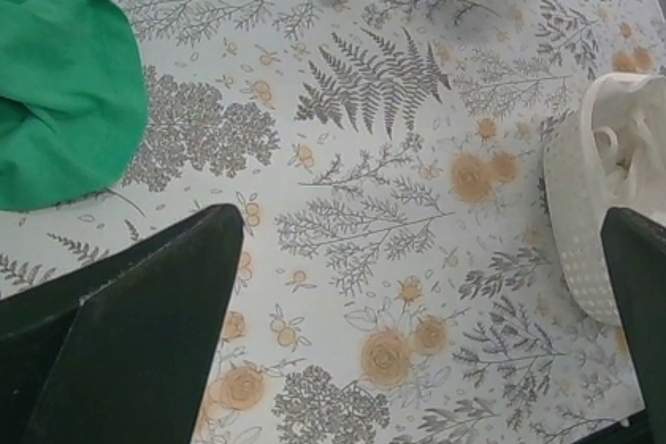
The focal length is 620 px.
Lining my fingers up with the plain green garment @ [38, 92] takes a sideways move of 230 mm left.
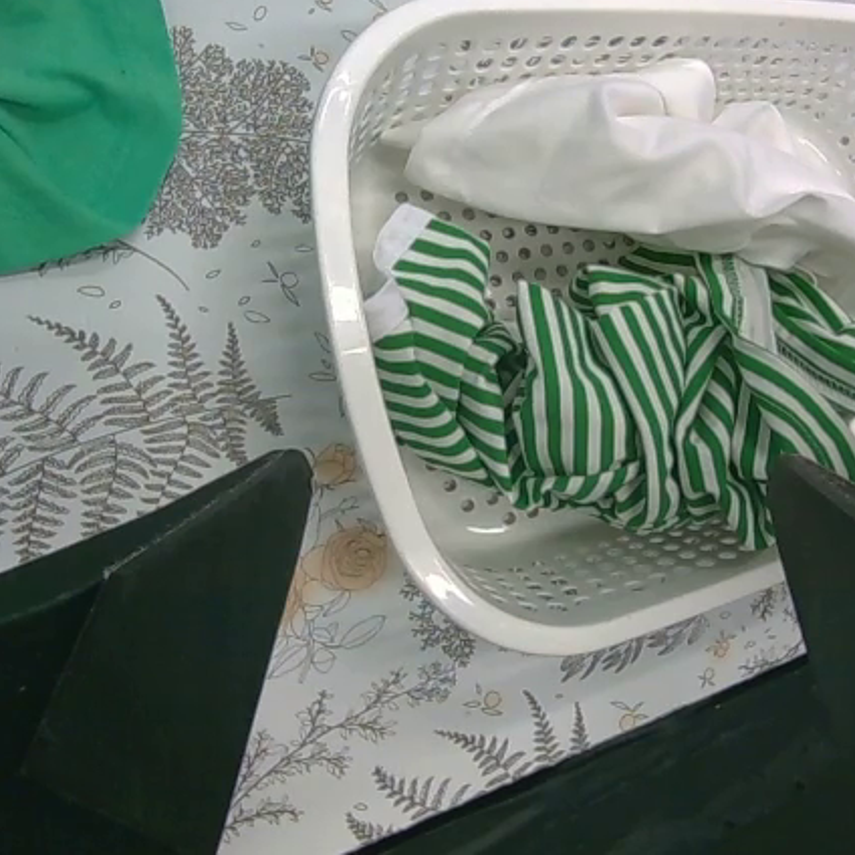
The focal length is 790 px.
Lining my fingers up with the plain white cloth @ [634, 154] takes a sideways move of 35 mm right.
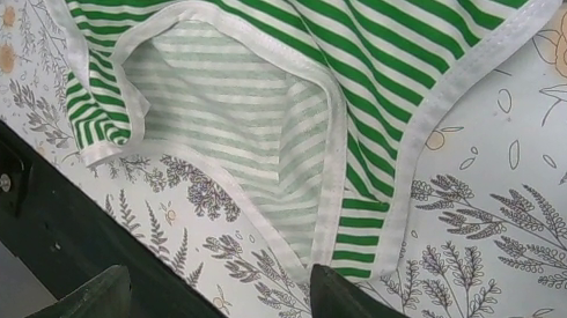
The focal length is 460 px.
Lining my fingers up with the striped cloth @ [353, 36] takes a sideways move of 59 mm right.
